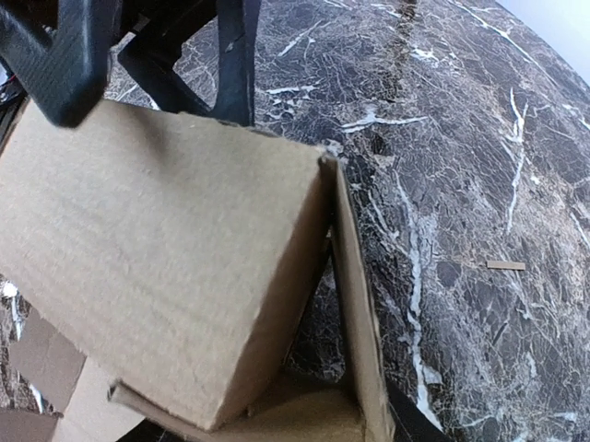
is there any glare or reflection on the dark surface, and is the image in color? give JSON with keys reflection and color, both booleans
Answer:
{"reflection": true, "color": true}
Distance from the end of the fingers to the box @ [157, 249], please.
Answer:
approx. 6.1 cm
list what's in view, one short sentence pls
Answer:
An open cardboard box, black gripper parts, and a dark marbled surface with pale veins and a small tan strip on it.
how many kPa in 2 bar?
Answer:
2 bar is 200 kPa.
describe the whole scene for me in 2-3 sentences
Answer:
A plain brown cardboard box with its flaps open fills much of the left and lower part of the view. Black gripper parts show at the upper left, right by the box. Behind it is a dark, glossy marble-patterned surface with white veins and a small tan strip lying on it.
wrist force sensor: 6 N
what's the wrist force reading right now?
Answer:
The wrist force sensor reads 6 N.
